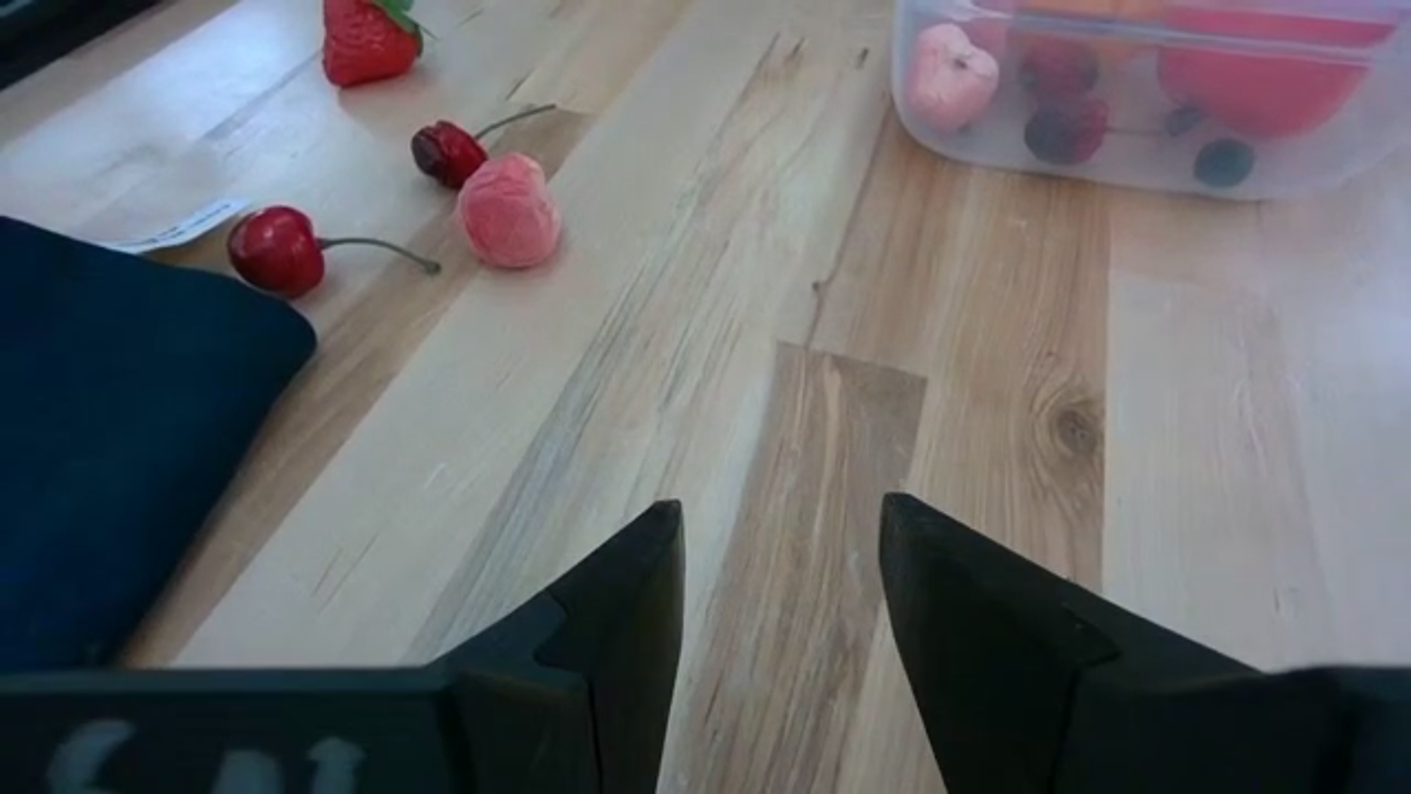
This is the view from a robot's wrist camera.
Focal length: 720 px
Query: Give the position of the pink ball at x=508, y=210 in the camera frame (x right, y down, z forward), in millimetres.
Result: (-56, -53, 196)
Query: Write the position of the white tag relative to the camera as x, y, z, in millimetres, using the axes x right, y down, z forward.
Result: (-153, -61, 221)
Query: In millimetres, what is the displacement from the camera's optical center to the red cherry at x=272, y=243? Use the axes x right, y down, z forward.
Result: (-119, -43, 191)
